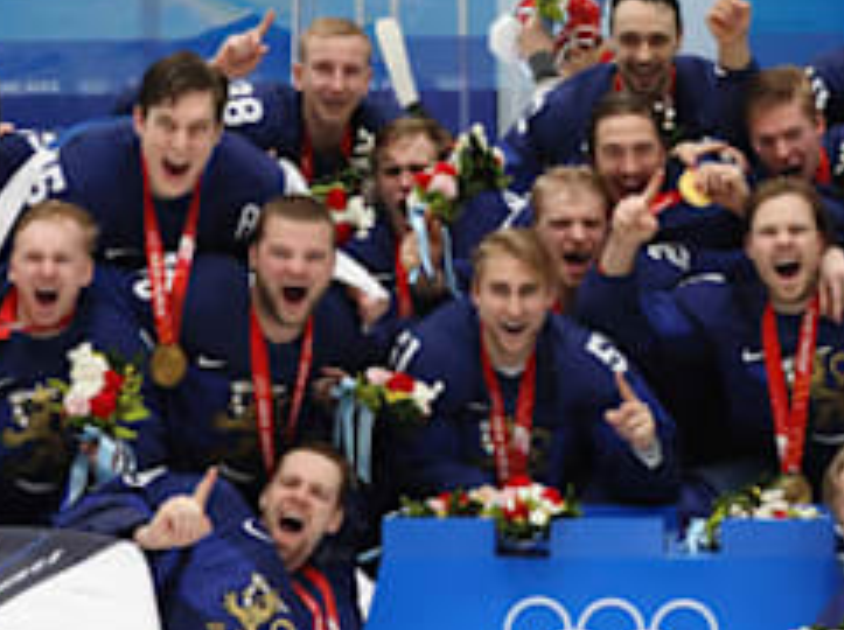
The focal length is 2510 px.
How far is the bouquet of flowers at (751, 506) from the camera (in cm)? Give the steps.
Edge pixels: (684, 536), (812, 490)
Actual span ≈ 31.4 cm
Span in the image = √((812 - 684)² + (536 - 490)²) = 136 px
Distance = focal length × actual span / span in the image = 2510 × 31.4 / 136 = 579.5 cm
